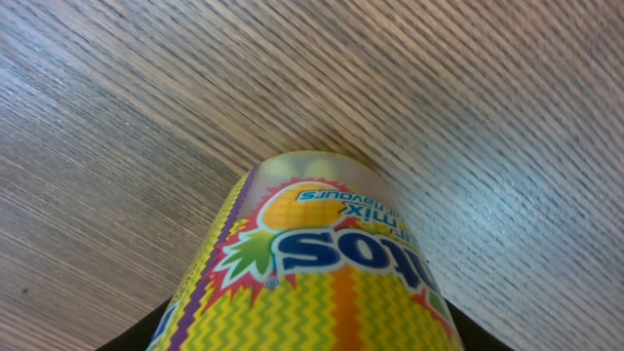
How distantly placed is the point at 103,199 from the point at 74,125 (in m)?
0.027

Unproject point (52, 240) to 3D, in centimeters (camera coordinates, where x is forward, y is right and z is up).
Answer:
(12.2, -10.0, -2.6)

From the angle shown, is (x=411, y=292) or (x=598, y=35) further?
(x=598, y=35)

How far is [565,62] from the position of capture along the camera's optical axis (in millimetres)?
84

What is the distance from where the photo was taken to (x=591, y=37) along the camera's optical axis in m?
0.081

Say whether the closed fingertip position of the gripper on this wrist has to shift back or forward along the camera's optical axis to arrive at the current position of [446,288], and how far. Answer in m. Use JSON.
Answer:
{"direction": "forward", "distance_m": 0.025}

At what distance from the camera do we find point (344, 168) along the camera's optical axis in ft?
0.303

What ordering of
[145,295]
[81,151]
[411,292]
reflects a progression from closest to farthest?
[411,292], [81,151], [145,295]

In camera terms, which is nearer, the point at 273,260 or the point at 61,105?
the point at 273,260

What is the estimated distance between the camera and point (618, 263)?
0.363ft

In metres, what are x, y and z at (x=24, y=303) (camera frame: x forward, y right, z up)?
(0.139, -0.126, -0.057)

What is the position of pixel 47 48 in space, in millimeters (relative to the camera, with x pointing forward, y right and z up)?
(90, -75, 36)

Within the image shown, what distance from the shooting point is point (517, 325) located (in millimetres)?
126

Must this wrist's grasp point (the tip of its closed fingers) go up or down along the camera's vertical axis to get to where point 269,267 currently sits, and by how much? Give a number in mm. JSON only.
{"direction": "up", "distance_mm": 17}

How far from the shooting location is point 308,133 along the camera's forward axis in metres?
0.097

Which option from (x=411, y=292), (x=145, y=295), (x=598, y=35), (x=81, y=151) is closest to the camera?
(x=411, y=292)

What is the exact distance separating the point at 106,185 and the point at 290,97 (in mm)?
72

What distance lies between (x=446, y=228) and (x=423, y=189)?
0.70 inches

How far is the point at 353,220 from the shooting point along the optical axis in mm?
71

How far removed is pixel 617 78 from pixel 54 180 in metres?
0.177

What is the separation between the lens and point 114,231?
118 mm

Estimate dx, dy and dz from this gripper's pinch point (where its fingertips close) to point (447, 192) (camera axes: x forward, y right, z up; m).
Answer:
(0.008, 0.045, 0.029)

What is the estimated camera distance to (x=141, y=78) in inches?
3.63

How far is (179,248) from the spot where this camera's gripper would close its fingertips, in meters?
0.055

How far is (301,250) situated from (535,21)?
8.2 cm

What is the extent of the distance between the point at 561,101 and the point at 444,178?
0.038 metres
